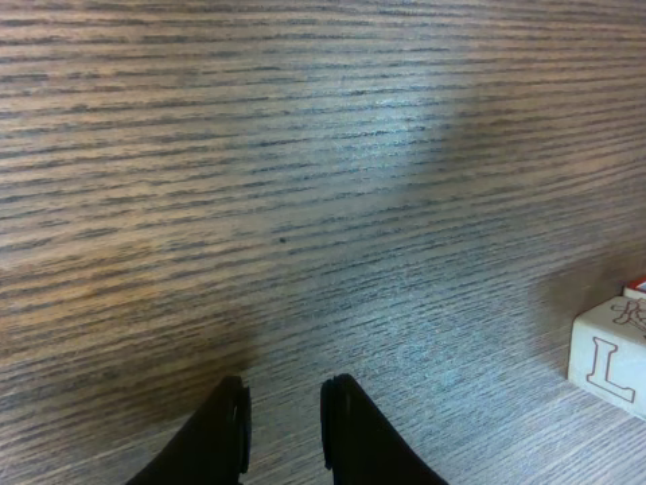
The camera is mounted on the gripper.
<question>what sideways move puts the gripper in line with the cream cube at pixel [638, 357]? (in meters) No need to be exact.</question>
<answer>right: 0.12 meters</answer>
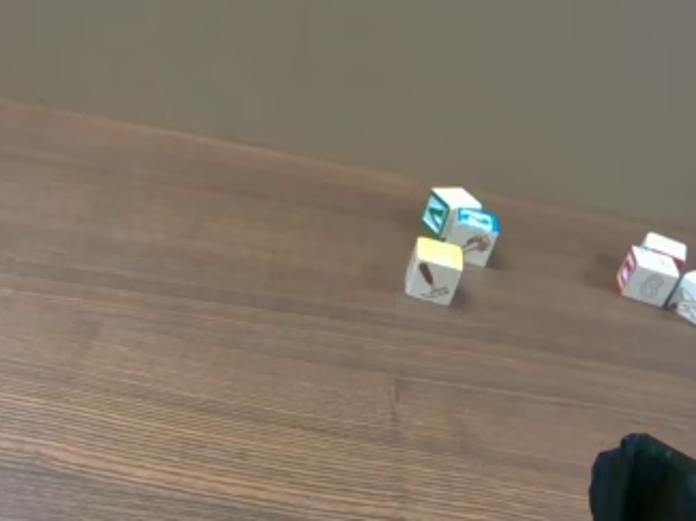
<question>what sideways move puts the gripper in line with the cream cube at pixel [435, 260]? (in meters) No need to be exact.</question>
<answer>right: 0.10 meters</answer>
